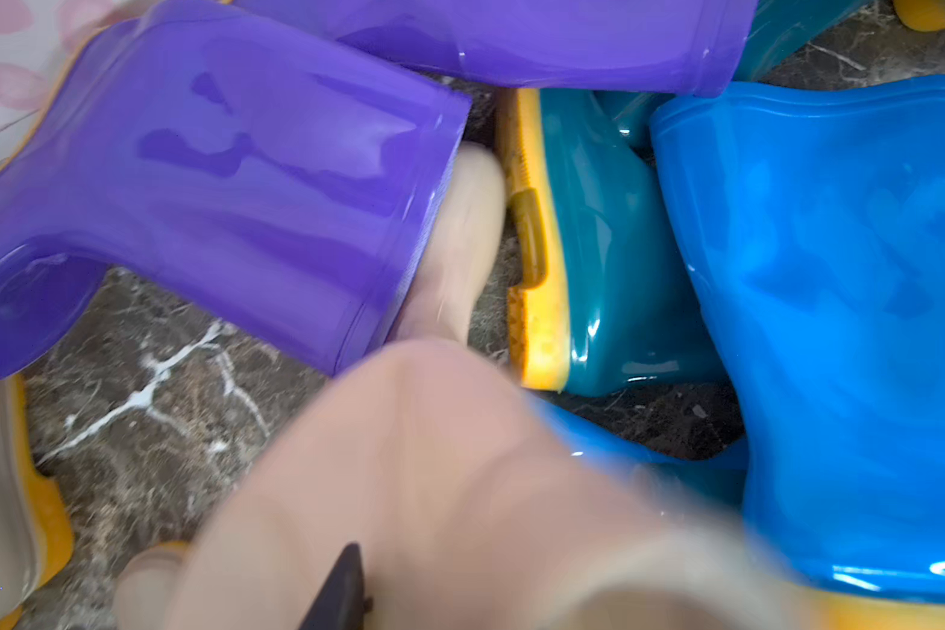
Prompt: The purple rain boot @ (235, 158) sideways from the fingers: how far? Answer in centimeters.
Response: left: 10.0

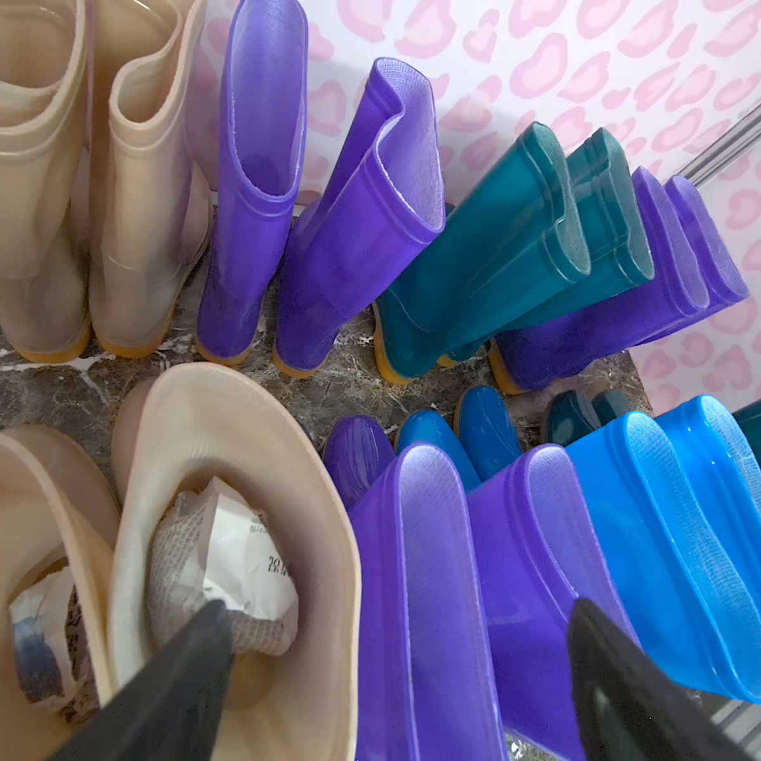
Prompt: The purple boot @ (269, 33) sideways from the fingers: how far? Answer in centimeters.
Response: left: 7.9

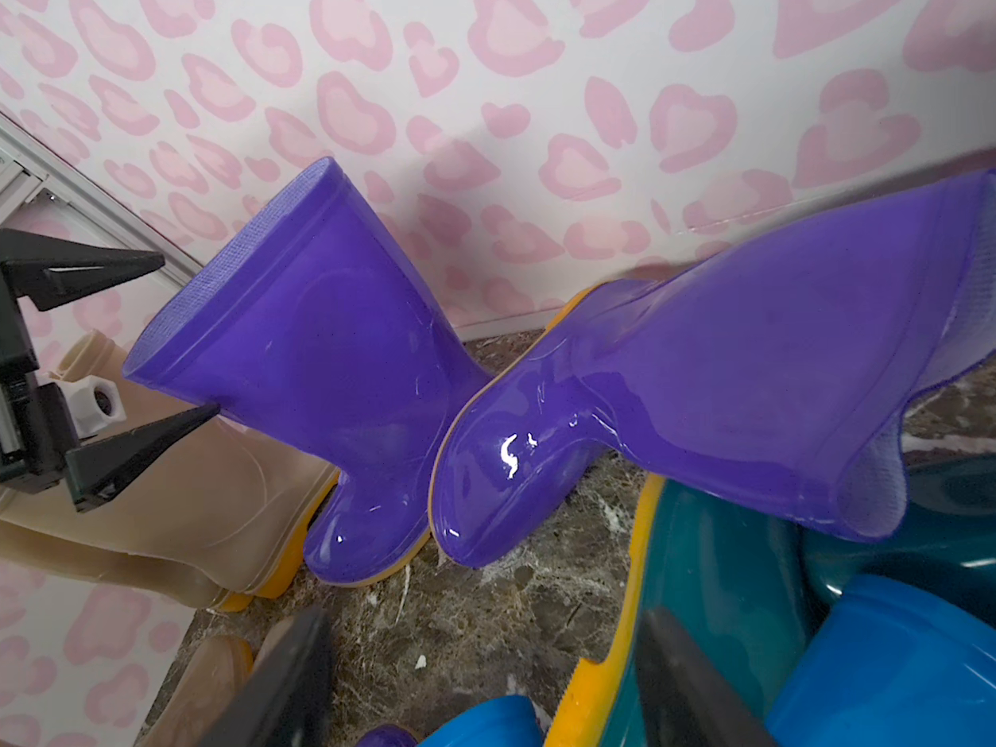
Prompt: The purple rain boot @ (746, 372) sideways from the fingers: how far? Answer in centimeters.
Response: right: 11.7

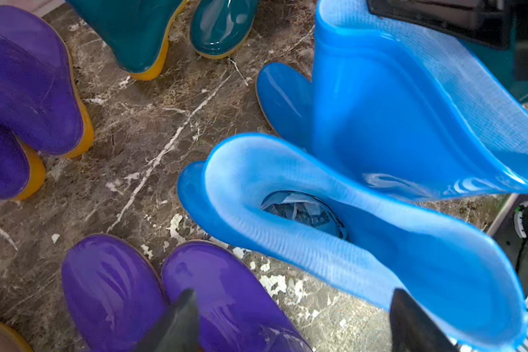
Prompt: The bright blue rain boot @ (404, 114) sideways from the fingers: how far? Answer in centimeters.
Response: right: 7.7

